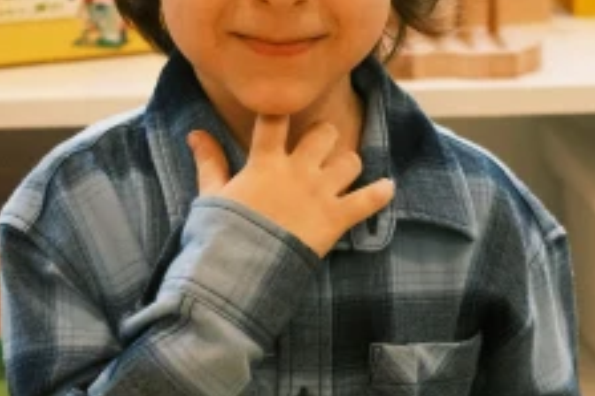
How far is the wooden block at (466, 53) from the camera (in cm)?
244.5
